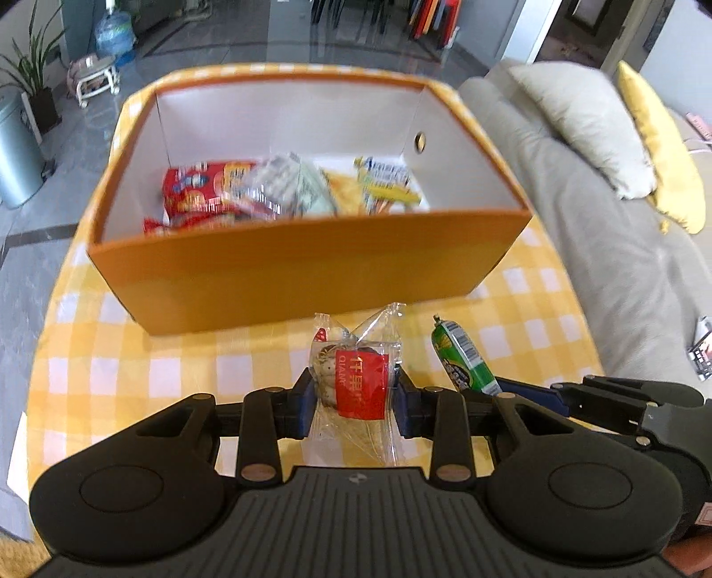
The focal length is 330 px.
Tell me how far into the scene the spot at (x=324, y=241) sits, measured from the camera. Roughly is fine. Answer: Depth: 7 in.
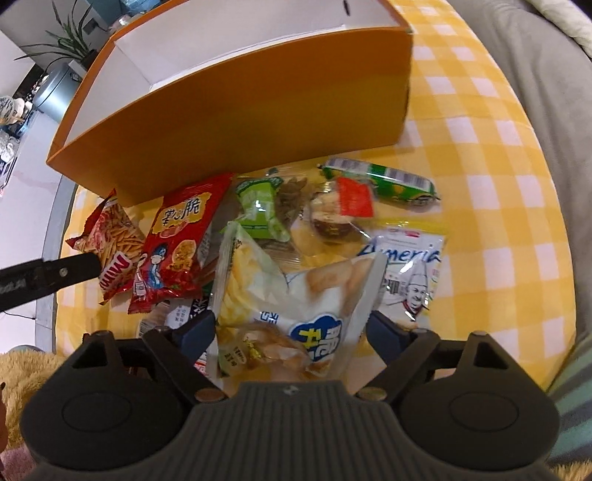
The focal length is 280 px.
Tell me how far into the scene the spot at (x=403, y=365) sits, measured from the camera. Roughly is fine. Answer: Depth: 3 in.
